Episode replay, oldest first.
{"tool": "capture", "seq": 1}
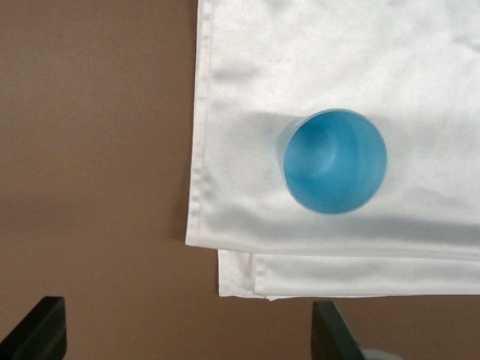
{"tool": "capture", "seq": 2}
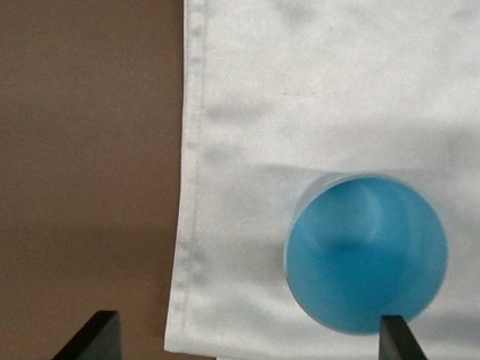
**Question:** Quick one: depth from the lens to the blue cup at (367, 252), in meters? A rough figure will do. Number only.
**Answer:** 0.27

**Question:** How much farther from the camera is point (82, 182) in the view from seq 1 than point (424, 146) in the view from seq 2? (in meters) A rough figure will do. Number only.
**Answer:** 0.10

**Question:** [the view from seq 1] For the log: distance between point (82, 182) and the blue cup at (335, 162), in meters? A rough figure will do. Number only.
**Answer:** 0.23

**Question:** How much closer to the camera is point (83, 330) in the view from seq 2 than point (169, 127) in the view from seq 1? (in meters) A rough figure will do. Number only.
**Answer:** 0.23

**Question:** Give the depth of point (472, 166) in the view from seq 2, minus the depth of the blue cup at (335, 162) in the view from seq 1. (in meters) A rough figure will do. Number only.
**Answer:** -0.11

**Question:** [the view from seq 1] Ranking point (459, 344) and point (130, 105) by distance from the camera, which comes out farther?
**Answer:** point (459, 344)

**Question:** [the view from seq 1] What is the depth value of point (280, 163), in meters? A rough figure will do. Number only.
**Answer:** 0.38

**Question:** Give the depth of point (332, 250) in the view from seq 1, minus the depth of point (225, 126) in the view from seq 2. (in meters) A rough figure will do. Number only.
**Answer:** 0.11

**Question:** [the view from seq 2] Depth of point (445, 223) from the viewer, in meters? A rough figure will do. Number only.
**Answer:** 0.28

